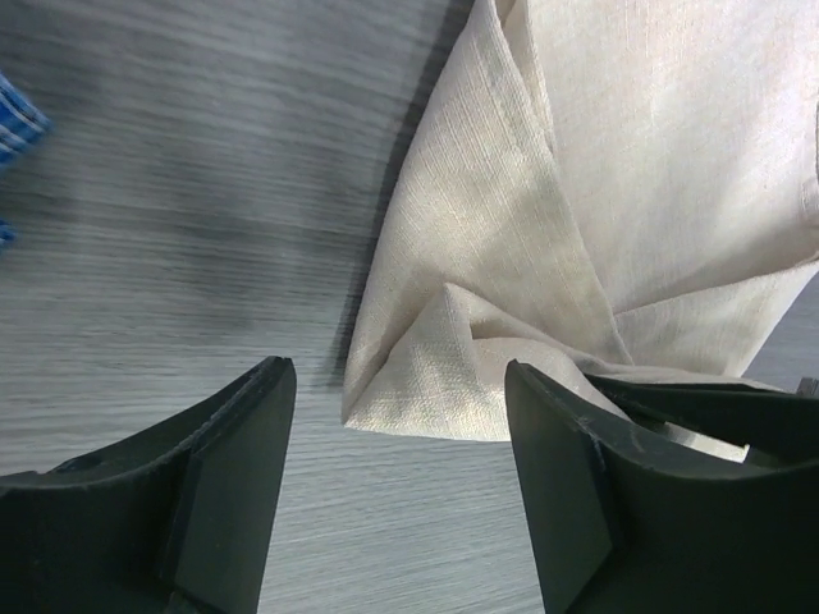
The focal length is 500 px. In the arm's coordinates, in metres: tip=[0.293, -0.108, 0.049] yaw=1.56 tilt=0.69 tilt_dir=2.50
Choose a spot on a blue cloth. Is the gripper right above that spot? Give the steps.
Blue cloth: at (23, 124)
Where the gripper would land: (357, 332)
Gap right in the picture ≈ -0.080 m
Gap up in the picture ≈ 0.068 m
Picture right, in the arm's axes = (cos(yaw), sin(yaw)) = (cos(1.56), sin(1.56)) = (0.011, 1.000)
Picture up, in the arm's axes = (-sin(yaw), cos(yaw)) = (-1.000, 0.011)
Move = gap right × picture right + gap up × picture up = -0.080 × (0.011, 1.000) + 0.068 × (-1.000, 0.011) = (-0.069, -0.079) m
Goal = tip + move = (0.293, -0.108) + (-0.069, -0.079) = (0.224, -0.187) m
Distance to move = √((-0.069)² + (-0.079)²) = 0.105 m
Lined up (within 0.02 m)? 0.105 ≥ 0.02, so no
